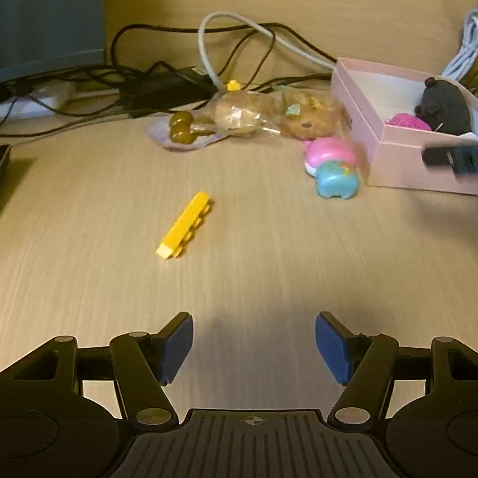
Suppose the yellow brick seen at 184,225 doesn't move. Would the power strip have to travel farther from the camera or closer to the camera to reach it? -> closer
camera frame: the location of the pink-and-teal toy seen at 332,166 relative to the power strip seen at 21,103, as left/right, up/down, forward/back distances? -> 383 mm right, then 121 mm down, then 72 mm back
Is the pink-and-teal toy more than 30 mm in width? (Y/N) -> Y
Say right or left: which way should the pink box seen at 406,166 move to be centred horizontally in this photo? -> left
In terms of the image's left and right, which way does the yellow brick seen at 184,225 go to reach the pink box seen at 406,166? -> right
